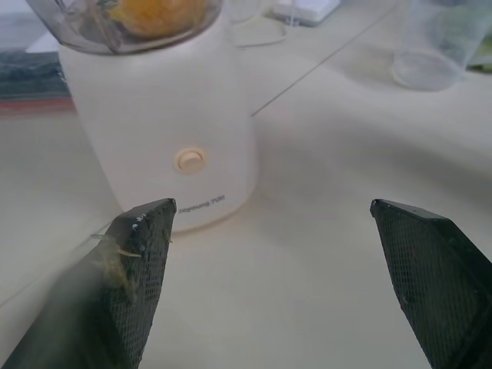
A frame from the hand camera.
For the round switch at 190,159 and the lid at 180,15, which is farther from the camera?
the round switch
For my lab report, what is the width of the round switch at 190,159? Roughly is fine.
approx. 2 cm
